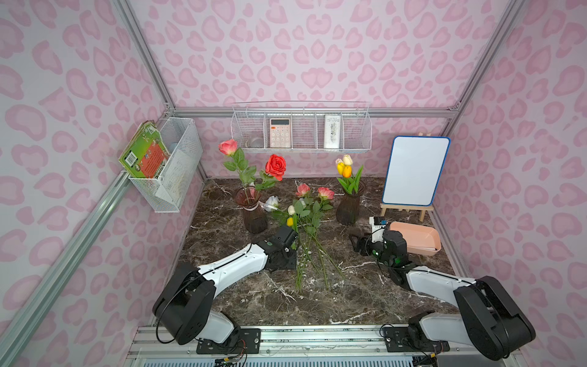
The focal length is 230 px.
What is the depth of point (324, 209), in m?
1.068
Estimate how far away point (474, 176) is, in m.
0.916
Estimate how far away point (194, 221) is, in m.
1.062
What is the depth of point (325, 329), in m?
0.781
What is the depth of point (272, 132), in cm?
96.4
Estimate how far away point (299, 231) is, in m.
1.014
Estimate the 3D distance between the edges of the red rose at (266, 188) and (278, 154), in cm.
15.9
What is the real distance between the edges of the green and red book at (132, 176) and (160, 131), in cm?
18.4
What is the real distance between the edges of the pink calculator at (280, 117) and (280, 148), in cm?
13.0
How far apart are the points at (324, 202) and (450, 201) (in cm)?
58.5
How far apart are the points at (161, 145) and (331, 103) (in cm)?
67.5
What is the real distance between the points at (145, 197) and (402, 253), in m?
0.842
